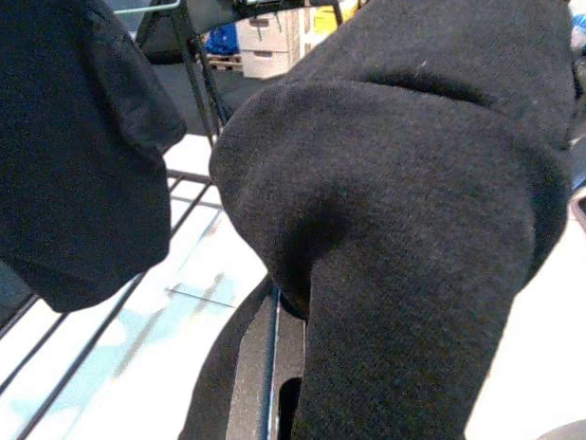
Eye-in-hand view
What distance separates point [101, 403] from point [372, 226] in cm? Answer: 94.8
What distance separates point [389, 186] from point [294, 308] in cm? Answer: 2.9
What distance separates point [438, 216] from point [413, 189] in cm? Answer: 0.6
